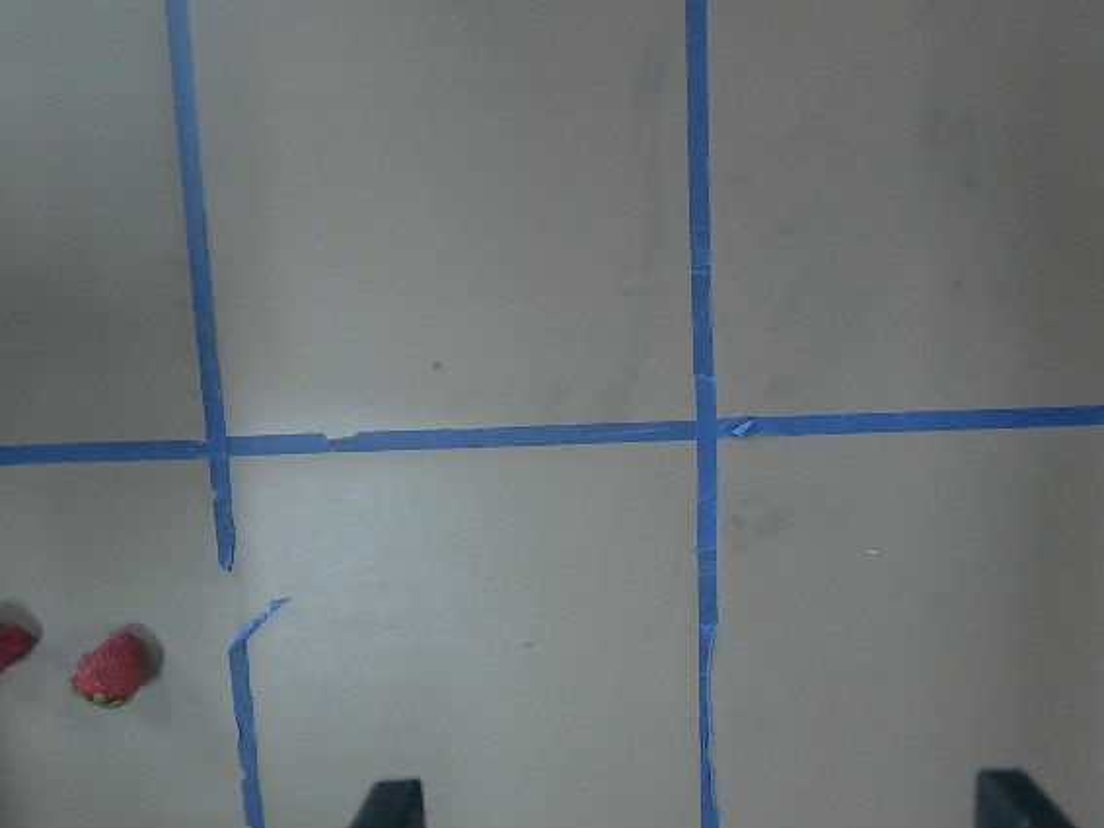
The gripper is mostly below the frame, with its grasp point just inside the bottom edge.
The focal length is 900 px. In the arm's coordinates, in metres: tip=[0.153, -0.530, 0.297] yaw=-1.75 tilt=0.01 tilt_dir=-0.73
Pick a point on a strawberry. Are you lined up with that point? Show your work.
Strawberry: at (113, 671)
Spot straight below the gripper: (652, 530)
Error right in the picture ≈ -0.266 m
Error up in the picture ≈ -0.060 m
Picture right, in the arm's axes = (cos(yaw), sin(yaw)) = (cos(-1.75), sin(-1.75)) = (-0.178, -0.984)
Picture up, in the arm's axes = (-sin(yaw), cos(yaw)) = (0.984, -0.178)
Move = error right · picture right + error up · picture up = -0.266 · (-0.178, -0.984) + (-0.060) · (0.984, -0.178) = (-0.012, 0.272) m
Goal = tip + move = (0.153, -0.530) + (-0.012, 0.272) = (0.141, -0.258) m
Length of the move = √((-0.012)² + 0.272²) = 0.272 m
Lined up (within 0.02 m)? 0.272 ≥ 0.02, so no
